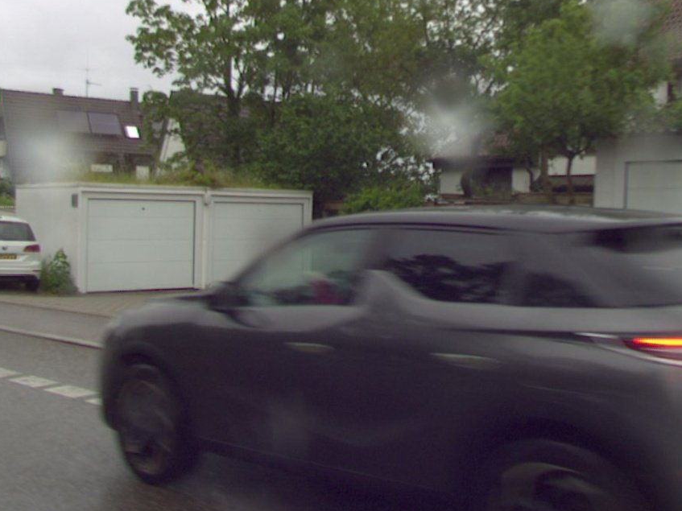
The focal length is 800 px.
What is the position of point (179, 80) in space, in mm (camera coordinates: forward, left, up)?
(23706, 4776, 5061)

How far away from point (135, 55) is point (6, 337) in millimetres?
17469

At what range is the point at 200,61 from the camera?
24437 mm

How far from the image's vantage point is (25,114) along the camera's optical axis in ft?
178

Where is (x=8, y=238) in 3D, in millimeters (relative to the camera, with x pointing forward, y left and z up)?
(17113, 7024, 362)

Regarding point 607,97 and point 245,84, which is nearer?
point 607,97

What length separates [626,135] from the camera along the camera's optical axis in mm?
10479

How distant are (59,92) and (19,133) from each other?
661cm

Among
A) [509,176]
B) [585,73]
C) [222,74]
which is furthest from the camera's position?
[222,74]

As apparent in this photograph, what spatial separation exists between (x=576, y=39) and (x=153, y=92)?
1591 cm

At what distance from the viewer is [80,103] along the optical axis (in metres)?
57.1

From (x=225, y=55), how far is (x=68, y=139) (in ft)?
116

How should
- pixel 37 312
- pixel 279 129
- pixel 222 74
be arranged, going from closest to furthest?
pixel 37 312, pixel 279 129, pixel 222 74

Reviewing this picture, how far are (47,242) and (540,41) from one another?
12517 mm

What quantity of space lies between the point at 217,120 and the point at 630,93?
1759 centimetres

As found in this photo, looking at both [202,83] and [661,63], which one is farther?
[202,83]

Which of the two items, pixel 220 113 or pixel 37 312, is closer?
pixel 37 312

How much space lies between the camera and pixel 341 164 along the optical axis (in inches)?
828

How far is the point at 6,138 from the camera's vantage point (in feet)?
172

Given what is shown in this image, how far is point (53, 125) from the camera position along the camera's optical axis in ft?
180

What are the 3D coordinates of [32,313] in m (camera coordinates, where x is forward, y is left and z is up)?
(12.67, 4.80, -0.86)

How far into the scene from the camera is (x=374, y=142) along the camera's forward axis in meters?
21.2

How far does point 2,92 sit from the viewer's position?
54583 mm
